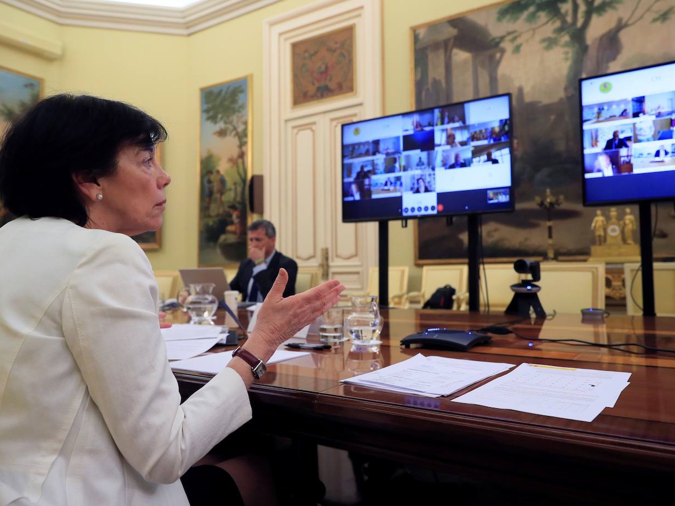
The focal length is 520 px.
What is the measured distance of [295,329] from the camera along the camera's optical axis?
1025 millimetres

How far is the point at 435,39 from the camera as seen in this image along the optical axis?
18.3 ft

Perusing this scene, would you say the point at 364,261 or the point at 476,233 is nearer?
the point at 476,233

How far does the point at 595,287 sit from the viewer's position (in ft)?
8.56

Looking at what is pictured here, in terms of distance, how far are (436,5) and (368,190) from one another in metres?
3.86

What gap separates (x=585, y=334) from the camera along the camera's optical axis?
1.50 meters

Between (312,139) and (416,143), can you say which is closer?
(416,143)

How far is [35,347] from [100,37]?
787 cm

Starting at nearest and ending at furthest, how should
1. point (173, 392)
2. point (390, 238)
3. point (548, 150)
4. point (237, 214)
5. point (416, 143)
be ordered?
point (173, 392)
point (416, 143)
point (548, 150)
point (390, 238)
point (237, 214)

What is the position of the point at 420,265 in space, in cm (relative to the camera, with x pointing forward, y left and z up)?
(560, -90, -14)

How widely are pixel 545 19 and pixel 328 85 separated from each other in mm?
2556

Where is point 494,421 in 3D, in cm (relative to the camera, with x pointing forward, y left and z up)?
(69, -21, -22)

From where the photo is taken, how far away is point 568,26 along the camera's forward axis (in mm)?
4828

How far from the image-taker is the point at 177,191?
7.59 meters

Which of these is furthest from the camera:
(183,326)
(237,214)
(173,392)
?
(237,214)

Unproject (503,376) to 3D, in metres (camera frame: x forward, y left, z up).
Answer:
(0.96, -0.31, -0.23)

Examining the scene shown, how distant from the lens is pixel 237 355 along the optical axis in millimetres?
956

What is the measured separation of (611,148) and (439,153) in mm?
736

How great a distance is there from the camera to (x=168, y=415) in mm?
766

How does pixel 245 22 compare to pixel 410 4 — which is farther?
pixel 245 22

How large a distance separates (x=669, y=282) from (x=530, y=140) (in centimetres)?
195

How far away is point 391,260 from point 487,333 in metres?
4.28

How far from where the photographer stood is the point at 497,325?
1.70 metres
